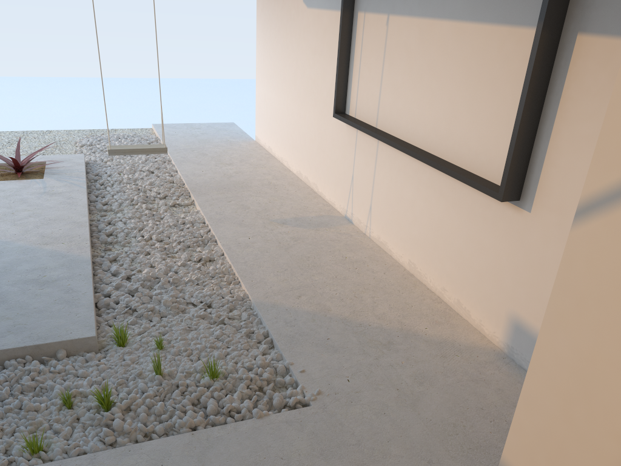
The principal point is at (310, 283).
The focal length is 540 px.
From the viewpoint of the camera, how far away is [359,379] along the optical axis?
96.6 inches

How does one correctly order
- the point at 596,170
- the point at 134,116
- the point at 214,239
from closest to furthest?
the point at 596,170 < the point at 214,239 < the point at 134,116

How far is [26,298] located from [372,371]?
6.00ft

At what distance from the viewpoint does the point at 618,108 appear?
3.52 ft

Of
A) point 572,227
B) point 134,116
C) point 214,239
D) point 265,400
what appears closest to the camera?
point 572,227

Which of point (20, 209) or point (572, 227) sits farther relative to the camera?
point (20, 209)

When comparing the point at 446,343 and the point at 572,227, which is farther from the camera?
the point at 446,343

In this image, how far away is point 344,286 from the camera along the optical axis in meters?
3.25

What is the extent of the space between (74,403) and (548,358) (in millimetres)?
1835

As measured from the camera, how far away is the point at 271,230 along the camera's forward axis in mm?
3970

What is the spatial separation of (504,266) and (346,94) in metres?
1.99

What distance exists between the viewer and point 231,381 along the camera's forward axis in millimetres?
2379

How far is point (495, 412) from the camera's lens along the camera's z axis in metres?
2.30

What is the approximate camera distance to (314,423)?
2.18 m

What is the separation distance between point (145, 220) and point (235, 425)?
239 cm

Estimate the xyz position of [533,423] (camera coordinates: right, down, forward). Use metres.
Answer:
(0.59, 0.37, 1.41)

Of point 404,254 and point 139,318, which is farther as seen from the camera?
point 404,254

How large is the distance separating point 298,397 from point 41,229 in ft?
7.65

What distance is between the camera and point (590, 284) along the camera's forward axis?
1188 millimetres

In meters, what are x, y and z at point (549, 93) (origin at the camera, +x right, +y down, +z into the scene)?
(1.00, -0.80, 2.25)

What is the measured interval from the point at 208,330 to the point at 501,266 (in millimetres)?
1513

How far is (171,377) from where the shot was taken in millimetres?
2421

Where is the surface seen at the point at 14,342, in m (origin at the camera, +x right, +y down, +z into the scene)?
(-1.36, 0.27, 2.45)
